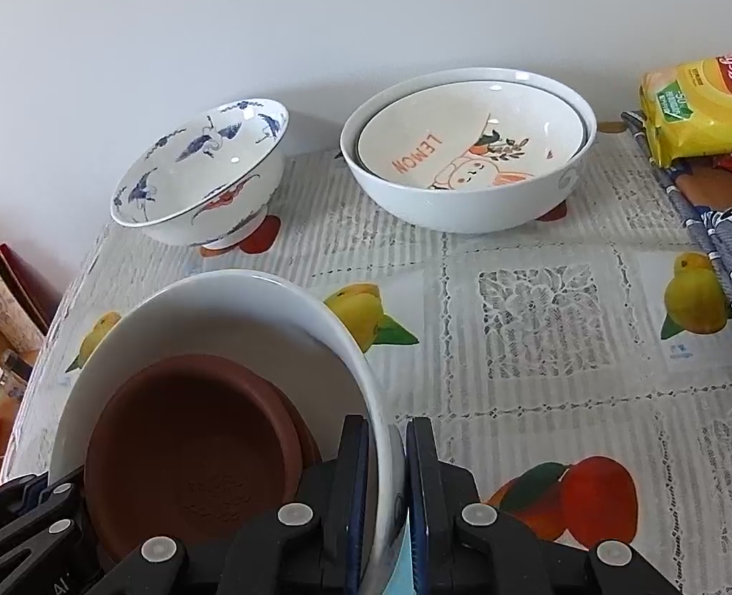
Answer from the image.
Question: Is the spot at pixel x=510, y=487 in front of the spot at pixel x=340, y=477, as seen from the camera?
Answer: Nope.

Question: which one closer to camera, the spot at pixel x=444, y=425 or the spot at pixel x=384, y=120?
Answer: The spot at pixel x=444, y=425.

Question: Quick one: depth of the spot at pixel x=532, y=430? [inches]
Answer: About 8.7 in.

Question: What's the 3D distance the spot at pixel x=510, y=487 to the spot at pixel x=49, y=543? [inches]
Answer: About 8.1 in.

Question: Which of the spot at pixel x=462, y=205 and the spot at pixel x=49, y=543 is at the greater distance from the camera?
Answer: The spot at pixel x=462, y=205.

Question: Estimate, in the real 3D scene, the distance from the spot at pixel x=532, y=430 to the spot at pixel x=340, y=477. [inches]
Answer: About 6.6 in.

